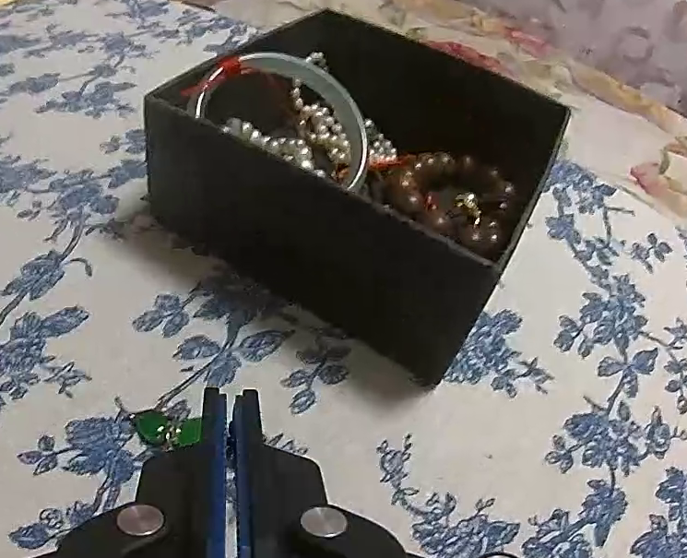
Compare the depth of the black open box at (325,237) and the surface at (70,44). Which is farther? The surface at (70,44)
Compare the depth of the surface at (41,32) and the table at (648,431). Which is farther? The surface at (41,32)
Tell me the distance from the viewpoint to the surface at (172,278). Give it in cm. 19.8 cm
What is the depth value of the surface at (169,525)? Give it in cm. 7.9 cm
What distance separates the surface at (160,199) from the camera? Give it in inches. 8.1 in
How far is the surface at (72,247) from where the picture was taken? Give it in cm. 19.8 cm
